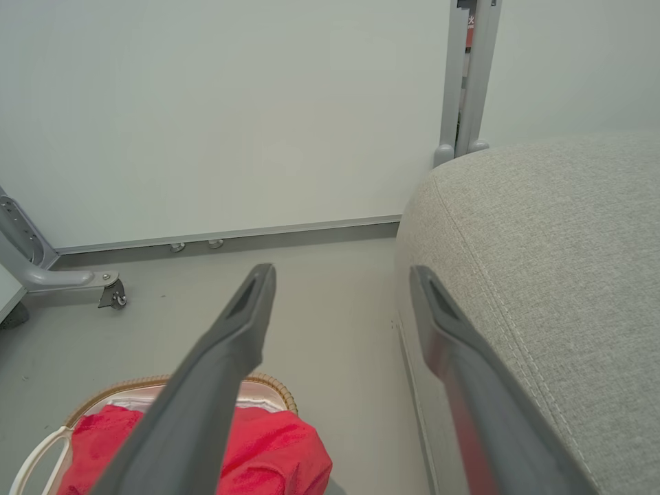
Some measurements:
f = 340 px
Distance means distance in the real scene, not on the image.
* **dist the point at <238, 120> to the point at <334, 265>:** 37 cm
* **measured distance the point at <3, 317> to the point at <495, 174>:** 93 cm
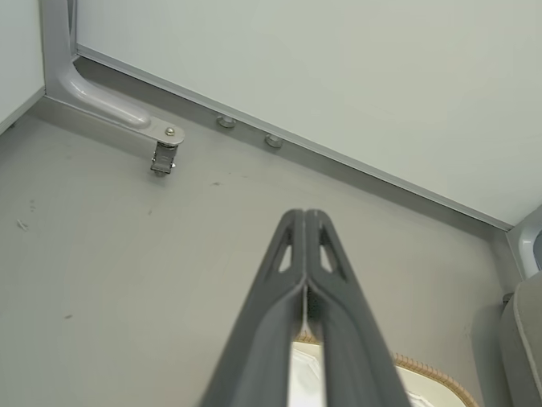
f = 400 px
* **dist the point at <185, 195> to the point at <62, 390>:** 33 cm
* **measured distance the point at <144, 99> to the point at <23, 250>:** 38 cm
